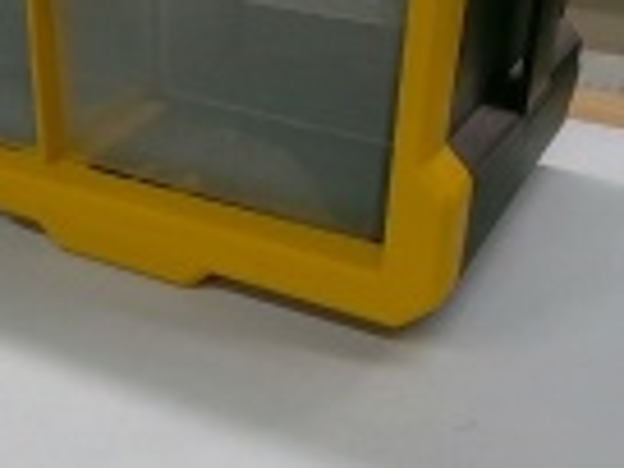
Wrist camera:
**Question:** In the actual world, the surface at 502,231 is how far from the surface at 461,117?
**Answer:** 83 mm

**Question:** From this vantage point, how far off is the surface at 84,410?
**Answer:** 248 mm

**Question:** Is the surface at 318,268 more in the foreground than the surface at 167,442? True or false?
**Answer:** False

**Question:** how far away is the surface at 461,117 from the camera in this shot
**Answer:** 273 mm

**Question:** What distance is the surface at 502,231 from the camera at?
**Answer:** 346 mm

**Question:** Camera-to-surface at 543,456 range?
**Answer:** 245 mm

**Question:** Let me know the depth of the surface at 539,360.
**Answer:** 280 mm

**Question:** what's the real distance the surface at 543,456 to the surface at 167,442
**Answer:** 91 mm

